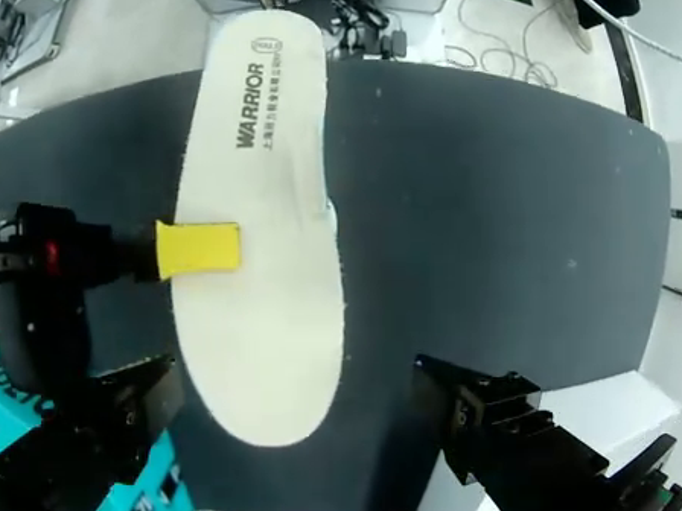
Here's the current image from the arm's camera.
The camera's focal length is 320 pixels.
Question: camera to the insole at pixel (261,244) distance pls
No need to be exact.
Answer: 147 mm

Question: Where along the depth axis is pixel (360,393), counting from the camera? No need to be exact.
Answer: 350 mm

Question: depth from camera for pixel (338,224)
No need to be exact.
Answer: 317 mm

Question: Which is nearest the camera out of pixel (296,131) and pixel (550,248)?
Answer: pixel (296,131)

Question: Distance of pixel (117,58) from camera < 400 mm? (Y/N)
Answer: N

Question: Estimate, in the real 3D scene, the distance from the insole at pixel (261,244) to pixel (360,393). No need to be exact.
Answer: 269 mm

